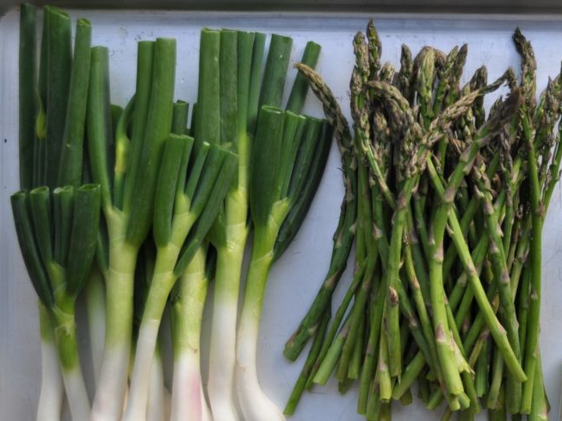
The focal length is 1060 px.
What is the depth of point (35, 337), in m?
0.652
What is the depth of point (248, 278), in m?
0.637
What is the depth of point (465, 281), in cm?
61.5
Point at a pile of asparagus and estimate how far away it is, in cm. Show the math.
Location: (439, 238)
Edges: (425, 403), (456, 48)
Size in pixels = sqrt((456 - 425)^2 + (403 - 48)^2) = 356 px
Actual size: about 21.0 cm
Distance from the camera = focal length * actual size / size in pixels = 1060 * 21.0 / 356 = 62.5 cm
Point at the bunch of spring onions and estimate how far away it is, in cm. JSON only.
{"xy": [157, 232], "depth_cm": 60.4}
